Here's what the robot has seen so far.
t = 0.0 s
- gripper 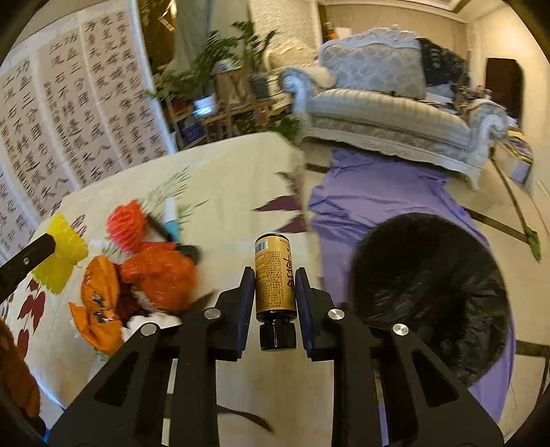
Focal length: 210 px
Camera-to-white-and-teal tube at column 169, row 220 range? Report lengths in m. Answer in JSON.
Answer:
{"answer_m": 0.240}
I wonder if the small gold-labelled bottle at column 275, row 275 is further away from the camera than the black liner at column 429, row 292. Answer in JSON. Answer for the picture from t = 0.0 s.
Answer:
{"answer": false}
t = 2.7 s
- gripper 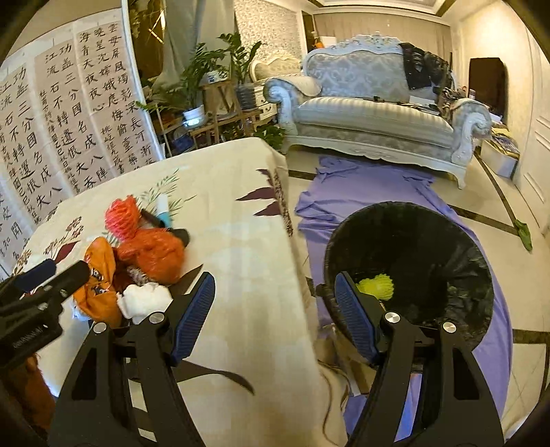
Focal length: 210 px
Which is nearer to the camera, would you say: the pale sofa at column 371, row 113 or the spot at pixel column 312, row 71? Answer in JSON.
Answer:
{"answer": "pale sofa at column 371, row 113"}
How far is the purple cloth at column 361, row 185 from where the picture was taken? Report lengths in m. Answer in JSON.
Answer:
{"answer_m": 1.331}
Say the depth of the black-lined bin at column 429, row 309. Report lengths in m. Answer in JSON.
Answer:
{"answer_m": 0.250}
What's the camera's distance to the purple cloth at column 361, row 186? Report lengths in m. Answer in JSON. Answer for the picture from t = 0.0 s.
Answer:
{"answer_m": 1.249}
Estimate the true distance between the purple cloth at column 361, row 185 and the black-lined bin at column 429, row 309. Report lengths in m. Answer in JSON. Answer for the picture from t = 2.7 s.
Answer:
{"answer_m": 1.193}
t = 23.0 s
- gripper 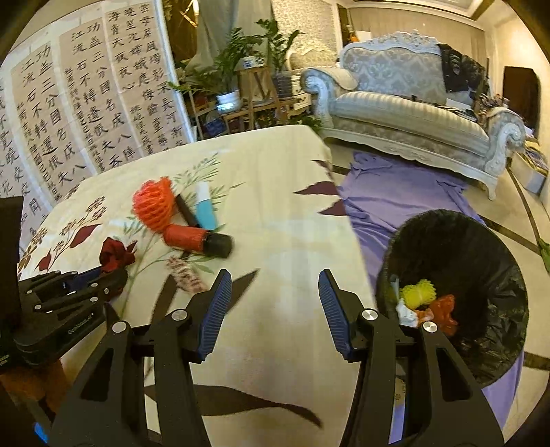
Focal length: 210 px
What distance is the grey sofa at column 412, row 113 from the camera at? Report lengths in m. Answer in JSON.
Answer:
{"answer_m": 1.106}
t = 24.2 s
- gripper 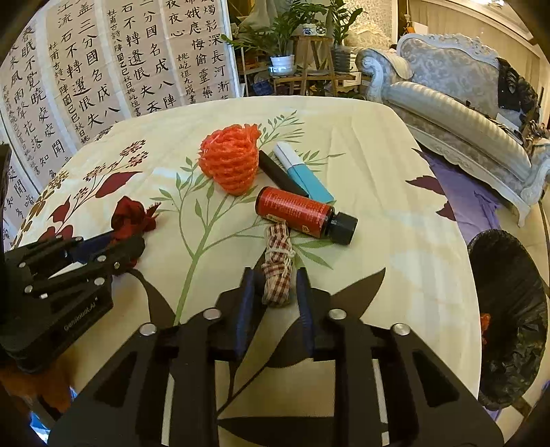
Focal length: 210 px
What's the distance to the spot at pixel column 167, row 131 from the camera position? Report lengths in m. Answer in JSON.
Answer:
{"answer_m": 0.318}
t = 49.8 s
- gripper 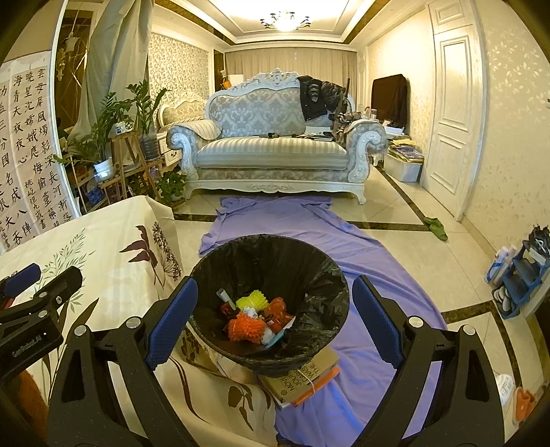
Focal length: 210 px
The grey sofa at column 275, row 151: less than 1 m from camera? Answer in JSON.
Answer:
{"answer": false}
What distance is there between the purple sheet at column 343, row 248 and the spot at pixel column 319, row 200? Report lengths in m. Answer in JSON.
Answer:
{"answer_m": 0.618}
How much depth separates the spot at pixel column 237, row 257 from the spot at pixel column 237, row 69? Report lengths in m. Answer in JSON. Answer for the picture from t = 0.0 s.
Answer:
{"answer_m": 0.930}
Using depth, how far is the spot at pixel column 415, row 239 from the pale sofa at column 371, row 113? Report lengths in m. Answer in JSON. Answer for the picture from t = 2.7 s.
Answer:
{"answer_m": 1.331}
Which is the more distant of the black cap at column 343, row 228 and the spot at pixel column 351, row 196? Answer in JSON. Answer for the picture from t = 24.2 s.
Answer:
{"answer": "spot at pixel column 351, row 196"}
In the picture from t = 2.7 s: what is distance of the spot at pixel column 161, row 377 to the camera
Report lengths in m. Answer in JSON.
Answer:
{"answer_m": 0.043}
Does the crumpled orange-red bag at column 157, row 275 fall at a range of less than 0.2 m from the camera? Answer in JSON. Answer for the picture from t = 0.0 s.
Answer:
{"answer": true}
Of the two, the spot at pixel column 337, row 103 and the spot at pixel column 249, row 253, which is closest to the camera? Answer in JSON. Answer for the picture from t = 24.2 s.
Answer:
{"answer": "spot at pixel column 249, row 253"}
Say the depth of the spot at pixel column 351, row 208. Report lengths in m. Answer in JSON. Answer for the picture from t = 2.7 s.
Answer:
{"answer_m": 1.170}
